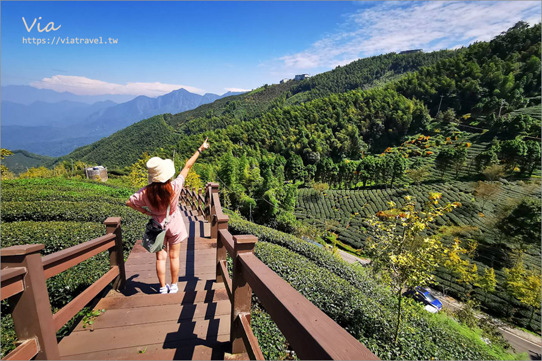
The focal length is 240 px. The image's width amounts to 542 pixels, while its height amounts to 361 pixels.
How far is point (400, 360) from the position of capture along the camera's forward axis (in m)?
4.33

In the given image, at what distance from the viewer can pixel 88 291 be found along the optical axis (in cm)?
212

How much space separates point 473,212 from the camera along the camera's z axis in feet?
103

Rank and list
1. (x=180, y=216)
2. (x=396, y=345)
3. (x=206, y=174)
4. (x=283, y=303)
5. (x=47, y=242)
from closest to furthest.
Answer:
(x=283, y=303)
(x=180, y=216)
(x=47, y=242)
(x=396, y=345)
(x=206, y=174)

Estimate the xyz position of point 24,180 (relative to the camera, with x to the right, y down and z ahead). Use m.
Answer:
(-12.52, -0.02, 12.30)

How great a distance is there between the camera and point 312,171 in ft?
175

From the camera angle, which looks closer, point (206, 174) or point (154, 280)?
point (154, 280)

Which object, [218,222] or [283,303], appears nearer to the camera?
[283,303]

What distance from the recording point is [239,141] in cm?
6912

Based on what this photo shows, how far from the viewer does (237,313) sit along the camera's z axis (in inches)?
67.4

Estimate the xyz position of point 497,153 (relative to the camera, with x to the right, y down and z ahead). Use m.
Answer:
(41.08, -4.87, 43.94)

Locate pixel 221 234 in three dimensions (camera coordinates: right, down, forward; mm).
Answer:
(-519, 577, 2559)

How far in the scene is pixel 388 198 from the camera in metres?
39.0

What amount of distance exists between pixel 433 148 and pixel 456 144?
15.5ft

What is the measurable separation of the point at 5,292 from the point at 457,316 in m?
19.2

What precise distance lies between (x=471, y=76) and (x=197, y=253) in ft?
337

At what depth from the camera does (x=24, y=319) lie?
55.7 inches

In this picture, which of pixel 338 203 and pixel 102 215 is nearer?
pixel 102 215

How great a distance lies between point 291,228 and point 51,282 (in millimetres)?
20423

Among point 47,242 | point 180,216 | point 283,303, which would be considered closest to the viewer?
point 283,303

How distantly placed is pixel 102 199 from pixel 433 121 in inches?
3329

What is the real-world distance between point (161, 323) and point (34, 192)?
8705 mm

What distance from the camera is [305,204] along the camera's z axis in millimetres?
41000
